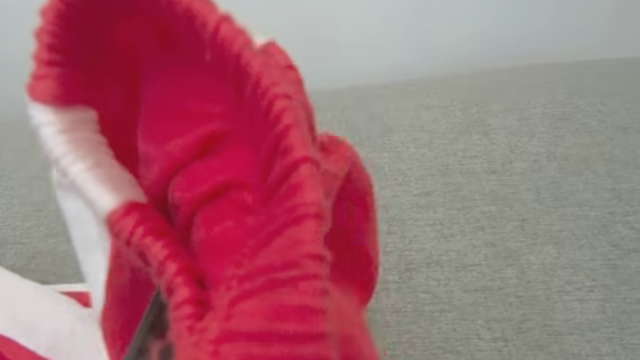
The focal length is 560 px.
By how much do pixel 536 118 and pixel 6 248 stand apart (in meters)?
0.288

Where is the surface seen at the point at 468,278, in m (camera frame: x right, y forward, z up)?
(0.060, 0.234, -0.040)

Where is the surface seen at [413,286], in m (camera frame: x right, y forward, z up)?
(0.038, 0.231, -0.043)

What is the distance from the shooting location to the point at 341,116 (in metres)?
0.346

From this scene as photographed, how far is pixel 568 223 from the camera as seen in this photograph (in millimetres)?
257

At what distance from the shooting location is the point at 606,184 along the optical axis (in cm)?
27.7

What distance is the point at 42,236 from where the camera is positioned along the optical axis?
10.46 inches

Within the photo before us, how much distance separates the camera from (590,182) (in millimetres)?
279

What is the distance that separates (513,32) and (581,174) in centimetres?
27.7

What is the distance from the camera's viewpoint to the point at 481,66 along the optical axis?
544mm

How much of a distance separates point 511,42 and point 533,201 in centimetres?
30.0

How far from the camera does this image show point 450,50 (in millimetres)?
534

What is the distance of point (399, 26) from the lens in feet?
1.703

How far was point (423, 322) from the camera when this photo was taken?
0.711ft

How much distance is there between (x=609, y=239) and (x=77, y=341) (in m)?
0.219

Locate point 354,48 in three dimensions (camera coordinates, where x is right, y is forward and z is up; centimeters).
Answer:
(2.8, 52.8, 11.6)
